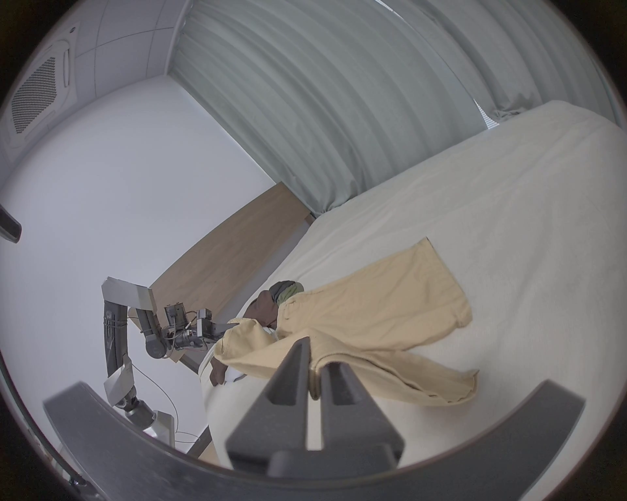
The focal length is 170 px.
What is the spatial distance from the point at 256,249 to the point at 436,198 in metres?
1.071

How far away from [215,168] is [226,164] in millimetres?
115

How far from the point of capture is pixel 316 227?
127.2cm

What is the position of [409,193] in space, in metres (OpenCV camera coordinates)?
(0.402, -0.242, 0.628)

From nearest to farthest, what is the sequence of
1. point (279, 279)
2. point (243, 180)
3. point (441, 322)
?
point (441, 322), point (279, 279), point (243, 180)

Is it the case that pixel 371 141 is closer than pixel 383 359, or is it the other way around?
pixel 383 359

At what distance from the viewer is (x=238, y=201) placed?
1.236 meters

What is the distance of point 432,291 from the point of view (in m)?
0.245

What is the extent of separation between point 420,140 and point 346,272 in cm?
92.8

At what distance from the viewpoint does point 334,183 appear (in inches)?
49.82

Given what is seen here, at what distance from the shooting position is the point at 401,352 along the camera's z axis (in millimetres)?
210

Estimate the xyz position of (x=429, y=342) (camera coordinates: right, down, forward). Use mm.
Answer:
(166, 130, 193)

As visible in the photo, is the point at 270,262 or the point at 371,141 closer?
the point at 371,141

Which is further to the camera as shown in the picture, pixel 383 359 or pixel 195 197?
pixel 195 197

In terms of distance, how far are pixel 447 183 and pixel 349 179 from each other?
2.568 feet

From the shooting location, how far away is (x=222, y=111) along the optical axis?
113.2cm

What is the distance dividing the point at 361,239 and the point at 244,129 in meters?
1.418

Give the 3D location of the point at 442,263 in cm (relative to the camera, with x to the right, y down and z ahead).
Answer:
(25.0, 2.4, 27.5)

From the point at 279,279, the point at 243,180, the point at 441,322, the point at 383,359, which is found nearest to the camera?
the point at 441,322

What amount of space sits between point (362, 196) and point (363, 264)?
0.776m

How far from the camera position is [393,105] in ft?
2.327

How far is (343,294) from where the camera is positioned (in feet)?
1.352

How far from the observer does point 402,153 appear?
0.887 metres
